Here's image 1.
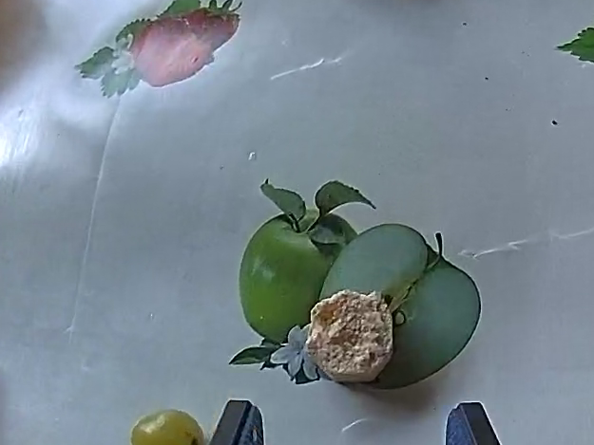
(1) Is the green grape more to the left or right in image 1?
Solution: left
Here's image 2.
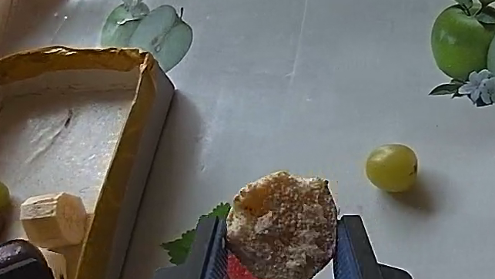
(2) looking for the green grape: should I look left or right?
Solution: right
